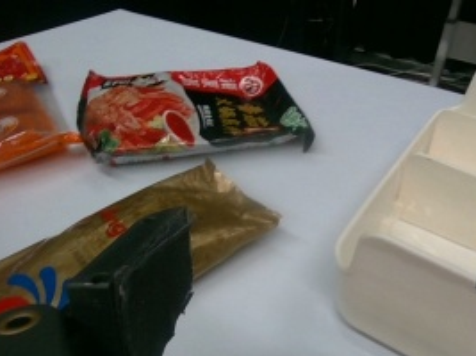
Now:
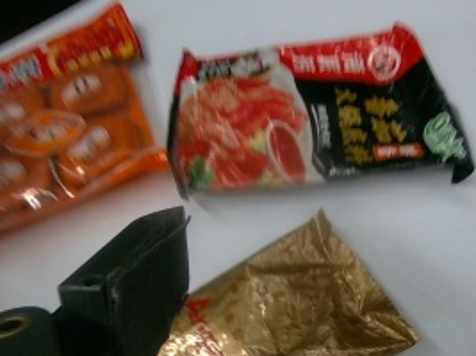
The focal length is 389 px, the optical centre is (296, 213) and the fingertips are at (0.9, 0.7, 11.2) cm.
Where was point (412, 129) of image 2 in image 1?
[272, 118]
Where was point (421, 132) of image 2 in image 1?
[278, 120]
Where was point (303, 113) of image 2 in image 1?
[192, 108]
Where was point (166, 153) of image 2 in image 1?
[77, 132]
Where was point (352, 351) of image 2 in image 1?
[233, 230]
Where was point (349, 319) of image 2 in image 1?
[231, 217]
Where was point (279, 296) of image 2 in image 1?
[176, 202]
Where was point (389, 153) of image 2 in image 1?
[256, 130]
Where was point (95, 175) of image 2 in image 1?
[4, 148]
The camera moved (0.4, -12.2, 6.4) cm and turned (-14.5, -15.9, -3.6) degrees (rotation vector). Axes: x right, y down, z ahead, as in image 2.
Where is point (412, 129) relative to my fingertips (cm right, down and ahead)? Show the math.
In image 1: (272, 118)
Lens distortion: small
With the camera's turn undone = (272, 118) rotated by (14.5, 15.9, 3.6) degrees = (395, 2)
Shift in y = 2 - 129 = -127 px
Pixels from centre = 2 - 213 = -211 px
Depth = (focal length × move down - pixels from centre × move ahead) / shift = (389 × (-12.2) - (-211) × 6.4) / (-127) = (-4745.8 - (-1350.4)) / (-127) = -3395.4 / (-127) = 26.7 cm
Right of the camera = (x - centre x) × depth / focal length = (412 - 296) × 26.7 / 389 = 8.0 cm
Down from the camera = (y - centre y) × depth / focal length = (129 - 213) × 26.7 / 389 = -5.8 cm
From the fingertips = (right, down, depth) - fingertips = (8.0, -5.8, 26.7) - (0.9, 0.7, 11.2) = (7.1, -6.5, 15.5) cm
Is that point where the fingertips would close? no
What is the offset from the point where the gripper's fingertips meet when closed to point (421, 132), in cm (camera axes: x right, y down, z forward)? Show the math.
In image 1: (278, 120)
Lens distortion: small
With the camera's turn undone = (278, 120) rotated by (14.5, 15.9, 3.6) degrees = (402, 4)
Shift in y = 4 - 132 = -128 px
Pixels from centre = 4 - 213 = -209 px
Depth = (focal length × move down - pixels from centre × move ahead) / shift = (389 × (-12.2) - (-209) × 6.4) / (-128) = (-4745.8 - (-1337.6)) / (-128) = -3408.2 / (-128) = 26.6 cm
Right of the camera = (x - centre x) × depth / focal length = (421 - 296) × 26.6 / 389 = 8.5 cm
Down from the camera = (y - centre y) × depth / focal length = (132 - 213) × 26.6 / 389 = -5.5 cm
From the fingertips = (right, down, depth) - fingertips = (8.5, -5.5, 26.6) - (0.9, 0.7, 11.2) = (7.6, -6.2, 15.4) cm
Is that point where the fingertips would close? no
